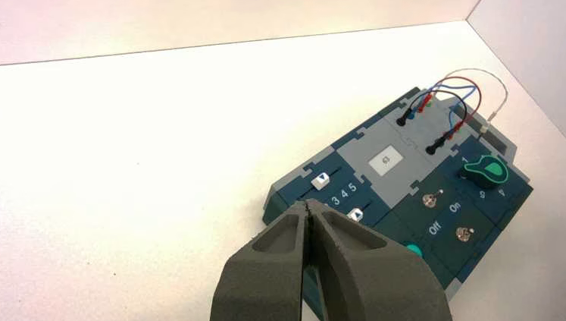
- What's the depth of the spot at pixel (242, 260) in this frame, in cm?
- Maybe 8.4 centimeters.
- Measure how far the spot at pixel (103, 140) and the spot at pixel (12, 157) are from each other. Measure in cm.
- Close to 10.7 centimeters.
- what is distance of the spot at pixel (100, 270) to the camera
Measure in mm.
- Looks like 378 millimeters.
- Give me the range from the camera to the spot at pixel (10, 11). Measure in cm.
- Roughly 41.1 centimeters from the viewpoint.
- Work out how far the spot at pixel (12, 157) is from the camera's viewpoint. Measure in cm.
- Somewhere near 41.8 centimeters.
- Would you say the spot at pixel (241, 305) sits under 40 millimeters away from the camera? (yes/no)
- No.
